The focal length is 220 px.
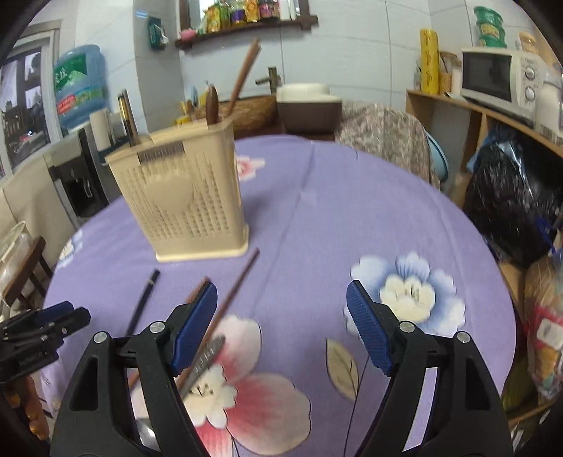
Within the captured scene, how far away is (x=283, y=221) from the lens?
0.31 meters

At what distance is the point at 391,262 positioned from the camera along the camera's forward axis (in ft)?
0.76

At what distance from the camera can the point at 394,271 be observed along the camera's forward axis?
0.22m

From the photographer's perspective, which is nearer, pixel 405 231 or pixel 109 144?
pixel 405 231

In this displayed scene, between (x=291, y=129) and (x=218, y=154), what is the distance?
611mm

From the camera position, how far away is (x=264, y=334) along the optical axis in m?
0.18

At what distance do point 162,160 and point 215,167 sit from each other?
0.05 m

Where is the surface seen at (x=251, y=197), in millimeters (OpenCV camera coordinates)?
(-52, -51, 370)

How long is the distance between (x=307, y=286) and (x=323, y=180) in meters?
0.24

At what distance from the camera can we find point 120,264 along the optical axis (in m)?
0.26

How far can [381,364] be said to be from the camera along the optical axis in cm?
6.3

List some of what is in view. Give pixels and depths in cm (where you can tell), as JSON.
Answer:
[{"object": "black chopstick", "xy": [144, 299], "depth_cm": 21.0}, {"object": "cream utensil holder", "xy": [183, 197], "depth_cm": 20.7}, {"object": "microwave", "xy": [500, 81]}, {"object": "metal spoon handle", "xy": [208, 355], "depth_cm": 16.2}]

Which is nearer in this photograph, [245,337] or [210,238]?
[245,337]

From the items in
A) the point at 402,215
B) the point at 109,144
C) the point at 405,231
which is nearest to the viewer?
the point at 405,231

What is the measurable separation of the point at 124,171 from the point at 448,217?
450 millimetres

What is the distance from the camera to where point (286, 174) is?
42.8 cm

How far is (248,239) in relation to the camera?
0.28 meters

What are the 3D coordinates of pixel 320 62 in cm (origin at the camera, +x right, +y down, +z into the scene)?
(20.3, -86.1, 88.0)
